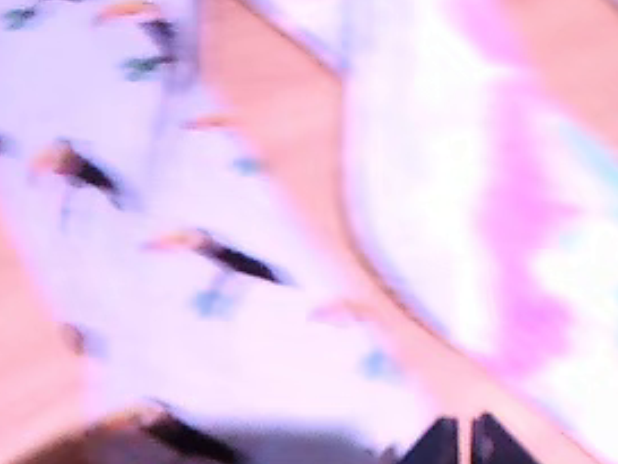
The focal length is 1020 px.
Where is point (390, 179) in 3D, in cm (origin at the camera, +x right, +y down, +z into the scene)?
(2.0, -1.3, 24.7)

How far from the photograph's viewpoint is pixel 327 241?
0.825 ft

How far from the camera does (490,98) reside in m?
0.254

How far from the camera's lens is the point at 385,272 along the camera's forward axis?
24.9cm

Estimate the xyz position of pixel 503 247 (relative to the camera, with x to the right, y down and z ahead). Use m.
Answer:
(0.047, 0.004, 0.243)

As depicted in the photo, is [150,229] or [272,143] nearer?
[150,229]

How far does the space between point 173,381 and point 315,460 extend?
0.115 feet

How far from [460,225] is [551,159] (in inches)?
1.27

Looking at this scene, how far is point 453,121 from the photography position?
251mm

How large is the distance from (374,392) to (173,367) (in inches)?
1.73

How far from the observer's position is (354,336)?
0.765ft

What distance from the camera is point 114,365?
232mm

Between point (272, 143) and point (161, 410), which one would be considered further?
point (272, 143)

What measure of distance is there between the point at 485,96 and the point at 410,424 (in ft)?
0.280

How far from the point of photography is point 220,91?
0.270 m

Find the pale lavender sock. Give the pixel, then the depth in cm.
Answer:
[109, 123], 24.9 cm

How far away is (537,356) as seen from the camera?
0.798 ft
